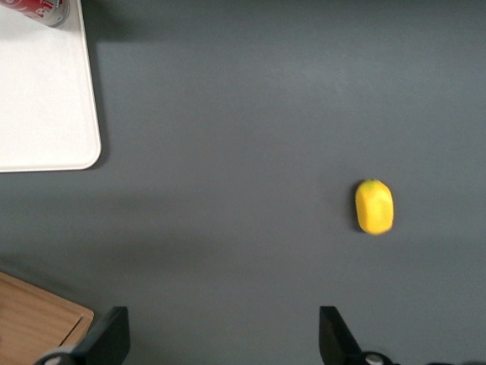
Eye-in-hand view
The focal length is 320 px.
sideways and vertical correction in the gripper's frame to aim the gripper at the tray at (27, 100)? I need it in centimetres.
left: 28.2 and up: 15.3
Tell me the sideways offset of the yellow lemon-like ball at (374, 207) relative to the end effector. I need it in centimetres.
right: 19.5
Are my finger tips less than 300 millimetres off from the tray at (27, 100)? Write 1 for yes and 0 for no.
0
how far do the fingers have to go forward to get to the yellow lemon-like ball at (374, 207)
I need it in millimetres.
299
